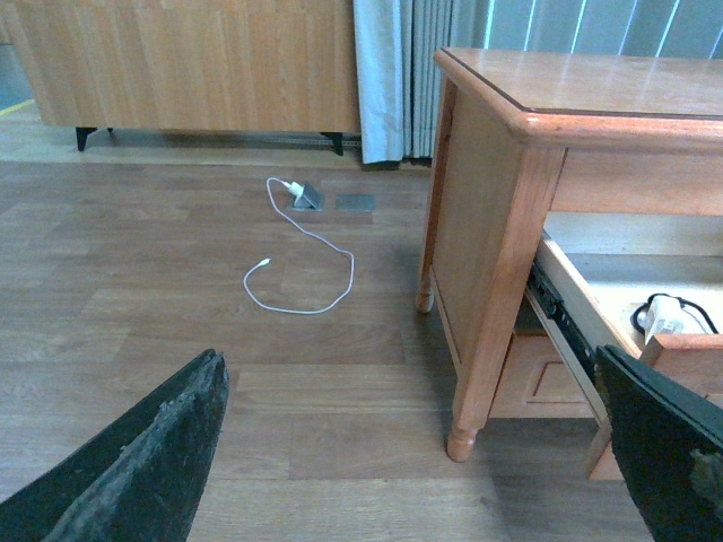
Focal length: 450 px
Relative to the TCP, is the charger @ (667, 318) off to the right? yes
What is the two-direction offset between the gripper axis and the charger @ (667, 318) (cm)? It's 26.5 centimeters right and 16.6 centimeters down in the gripper's frame.
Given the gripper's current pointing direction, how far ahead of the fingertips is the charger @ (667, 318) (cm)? Estimated 25.0 centimeters.
